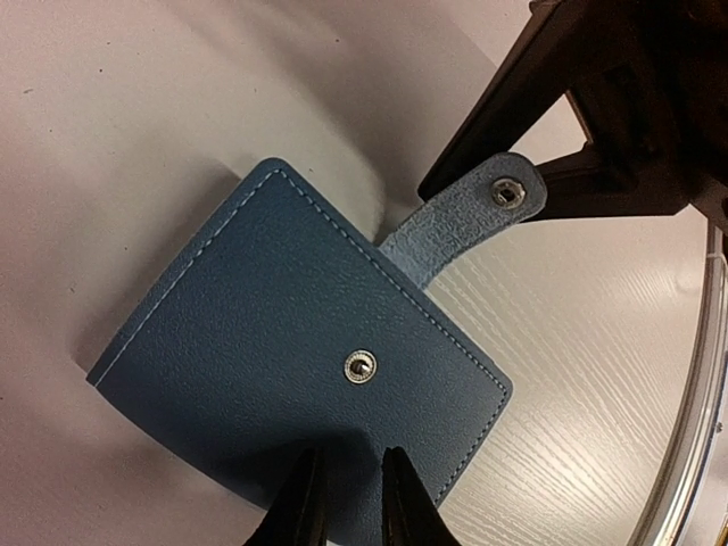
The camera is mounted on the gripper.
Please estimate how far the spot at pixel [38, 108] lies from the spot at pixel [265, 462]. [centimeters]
12.1
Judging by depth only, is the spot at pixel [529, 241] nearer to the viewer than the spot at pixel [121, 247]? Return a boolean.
False
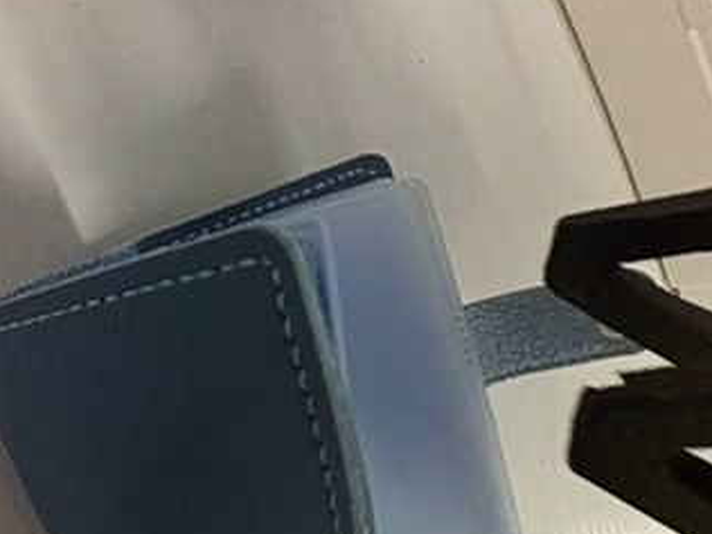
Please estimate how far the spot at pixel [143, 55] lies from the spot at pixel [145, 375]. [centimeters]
7.6
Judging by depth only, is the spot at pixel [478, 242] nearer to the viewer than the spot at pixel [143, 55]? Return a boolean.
False
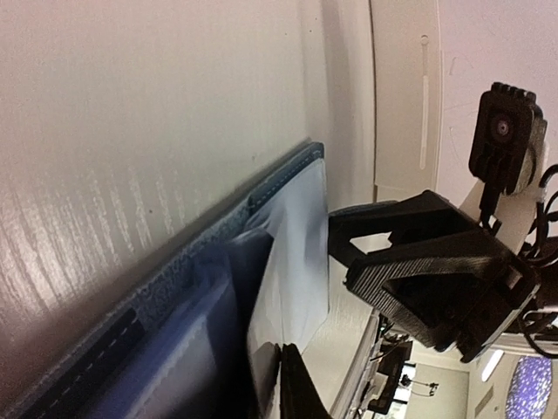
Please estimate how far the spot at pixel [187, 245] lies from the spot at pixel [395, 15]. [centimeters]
25.6
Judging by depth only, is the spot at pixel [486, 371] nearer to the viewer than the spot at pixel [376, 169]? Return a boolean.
False
